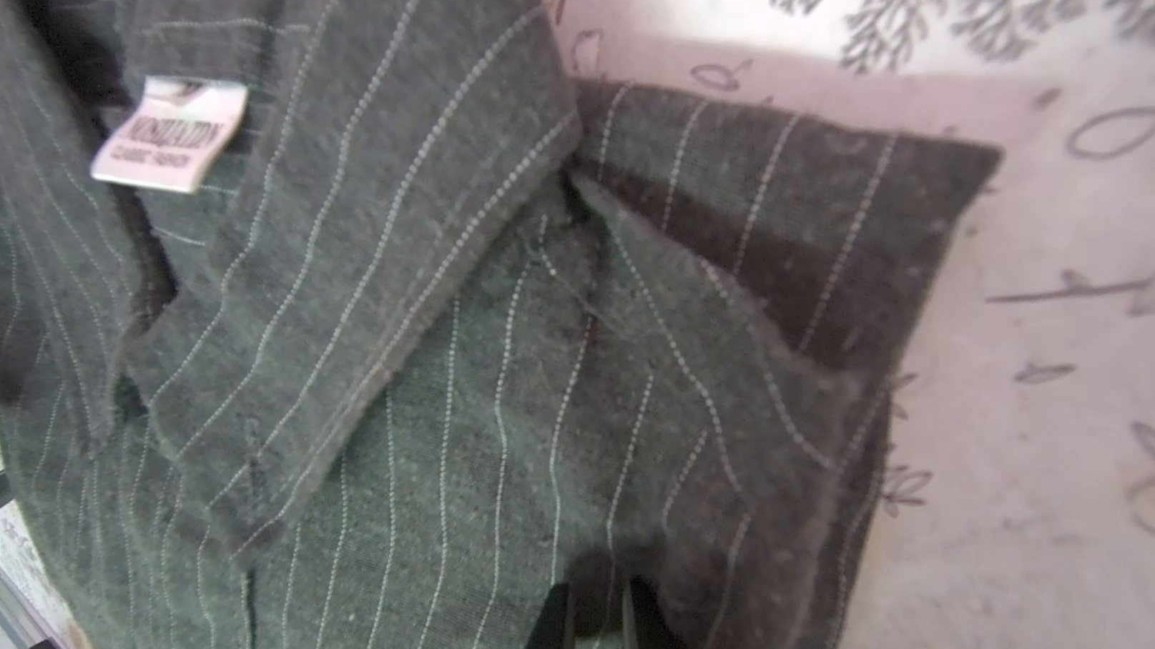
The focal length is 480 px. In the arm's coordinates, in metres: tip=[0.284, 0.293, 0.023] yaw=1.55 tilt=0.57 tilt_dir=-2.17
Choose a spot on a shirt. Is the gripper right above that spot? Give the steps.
Shirt: pixel (503, 337)
Going straight down, the gripper lands at: (600, 604)
Error right in the image ~ -0.016 m
Error up in the image ~ 0.051 m
Image right, in the arm's axes = (cos(yaw), sin(yaw)) = (cos(1.55), sin(1.55)) = (0.021, 1.000)
Image up, in the arm's axes = (-sin(yaw), cos(yaw)) = (-1.000, 0.021)
Move = error right * image right + error up * image up = -0.016 * (0.021, 1.000) + 0.051 * (-1.000, 0.021) = (-0.051, -0.015) m
Goal = tip + move = (0.284, 0.293) + (-0.051, -0.015) = (0.233, 0.278) m
Length of the move = sqrt((-0.051)**2 + (-0.015)**2) = 0.053 m
Lined up (within 0.02 m)? 0.053 >= 0.02, so no
